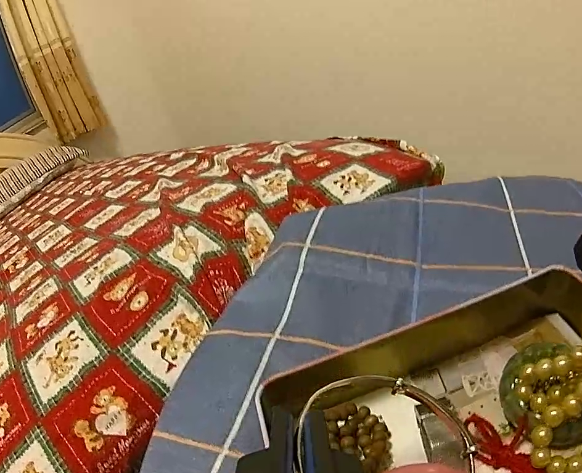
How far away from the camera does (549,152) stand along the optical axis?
1.079m

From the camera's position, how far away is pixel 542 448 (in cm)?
13.2

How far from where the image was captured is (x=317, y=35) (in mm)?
1404

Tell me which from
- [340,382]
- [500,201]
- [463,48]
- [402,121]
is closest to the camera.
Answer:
[340,382]

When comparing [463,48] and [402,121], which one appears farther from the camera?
[402,121]

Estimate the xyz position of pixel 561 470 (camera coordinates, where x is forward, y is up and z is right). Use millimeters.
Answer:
(121, -102, 133)

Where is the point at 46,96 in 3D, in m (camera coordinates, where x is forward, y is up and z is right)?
(1.664, 0.848, -1.298)

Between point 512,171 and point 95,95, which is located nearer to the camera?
point 512,171

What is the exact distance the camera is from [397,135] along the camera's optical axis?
4.767 ft

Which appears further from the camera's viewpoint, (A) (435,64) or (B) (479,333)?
(A) (435,64)

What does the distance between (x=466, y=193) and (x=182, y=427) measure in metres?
0.336

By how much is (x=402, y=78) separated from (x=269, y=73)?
25.00 inches

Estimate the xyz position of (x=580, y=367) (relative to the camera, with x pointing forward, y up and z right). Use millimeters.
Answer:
(129, -51, 134)

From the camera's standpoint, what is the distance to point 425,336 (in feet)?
0.618

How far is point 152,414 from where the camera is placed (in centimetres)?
24.7

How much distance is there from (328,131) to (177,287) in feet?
4.715

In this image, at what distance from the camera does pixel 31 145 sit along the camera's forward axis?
163.3 centimetres

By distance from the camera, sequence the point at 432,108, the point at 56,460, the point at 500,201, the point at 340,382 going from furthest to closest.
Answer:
1. the point at 432,108
2. the point at 500,201
3. the point at 56,460
4. the point at 340,382

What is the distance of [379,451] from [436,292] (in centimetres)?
13.7

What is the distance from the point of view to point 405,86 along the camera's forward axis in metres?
1.313

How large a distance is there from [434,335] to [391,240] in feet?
0.441

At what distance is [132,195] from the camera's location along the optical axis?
73.1 centimetres

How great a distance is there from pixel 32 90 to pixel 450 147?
80.33 inches
